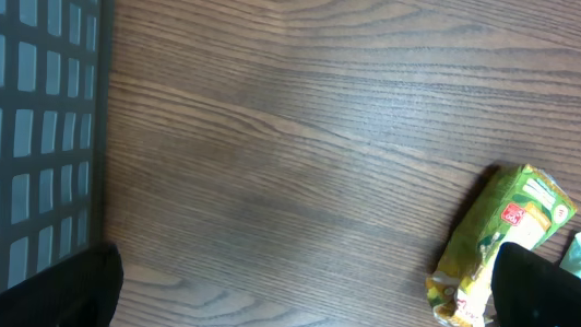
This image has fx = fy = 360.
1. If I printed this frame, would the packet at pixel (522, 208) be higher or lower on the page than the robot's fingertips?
higher
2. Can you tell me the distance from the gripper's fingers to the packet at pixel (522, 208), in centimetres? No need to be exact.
24 cm
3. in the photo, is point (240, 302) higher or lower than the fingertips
lower
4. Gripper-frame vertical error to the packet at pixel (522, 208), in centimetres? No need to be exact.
9 cm down
